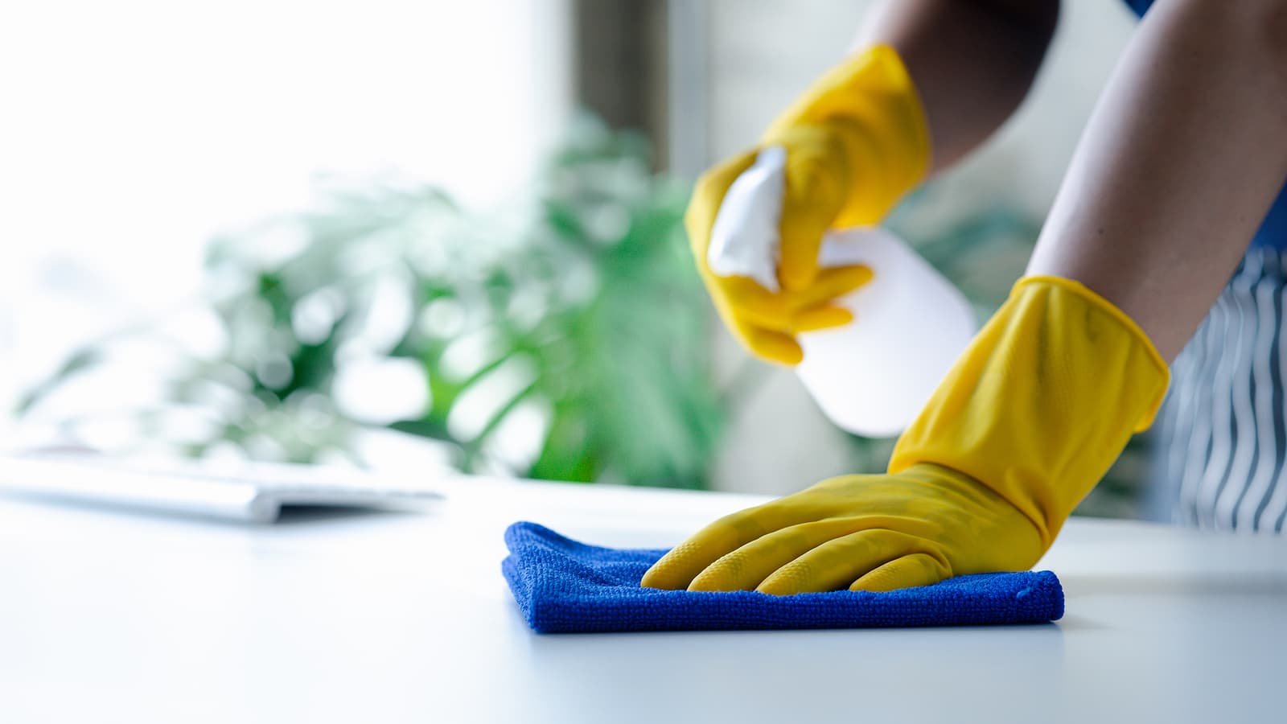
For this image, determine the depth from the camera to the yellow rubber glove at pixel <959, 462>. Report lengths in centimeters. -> 68.3 centimeters
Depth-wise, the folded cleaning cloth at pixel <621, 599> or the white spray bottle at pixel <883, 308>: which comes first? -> the folded cleaning cloth
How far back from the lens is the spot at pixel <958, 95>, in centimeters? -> 99.1 centimeters
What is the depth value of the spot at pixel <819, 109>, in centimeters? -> 95.7 centimeters
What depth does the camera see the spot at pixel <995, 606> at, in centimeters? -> 56.2 centimeters
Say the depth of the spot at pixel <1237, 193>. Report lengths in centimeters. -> 70.9 centimeters
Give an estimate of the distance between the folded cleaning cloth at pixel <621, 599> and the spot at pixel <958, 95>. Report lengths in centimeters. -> 52.4 centimeters
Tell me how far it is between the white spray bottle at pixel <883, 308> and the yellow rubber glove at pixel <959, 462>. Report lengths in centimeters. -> 20.6 centimeters
